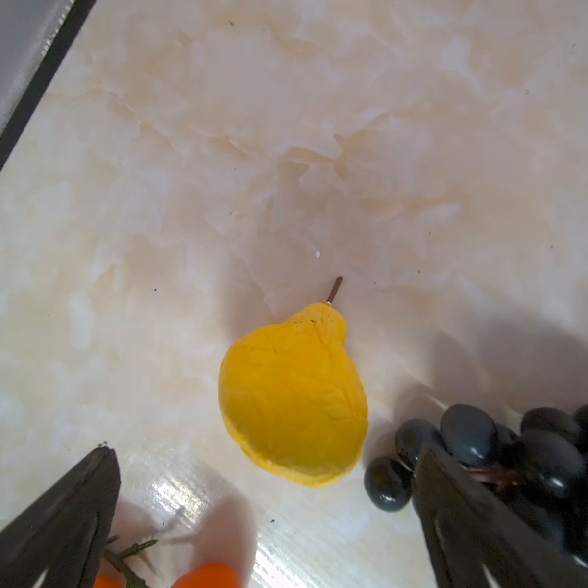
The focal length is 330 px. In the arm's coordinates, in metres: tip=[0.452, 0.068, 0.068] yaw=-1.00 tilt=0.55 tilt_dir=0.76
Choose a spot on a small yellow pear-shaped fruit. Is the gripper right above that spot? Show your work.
Small yellow pear-shaped fruit: at (290, 397)
Where the gripper would land: (261, 465)
Gap right in the image ≈ 0.009 m
Gap up in the image ≈ 0.019 m
Image right, in the arm's axes = (cos(yaw), sin(yaw)) = (cos(-1.00), sin(-1.00)) = (0.540, -0.841)
Image up, in the arm's axes = (-sin(yaw), cos(yaw)) = (0.841, 0.540)
Move = gap right · image right + gap up · image up = 0.009 · (0.540, -0.841) + 0.019 · (0.841, 0.540) = (0.021, 0.003) m
Target = tip + move = (0.452, 0.068) + (0.021, 0.003) = (0.473, 0.071) m
Distance to move = √(0.021² + 0.003²) = 0.021 m
Lined up (within 0.02 m)? 0.021 ≥ 0.02, so no
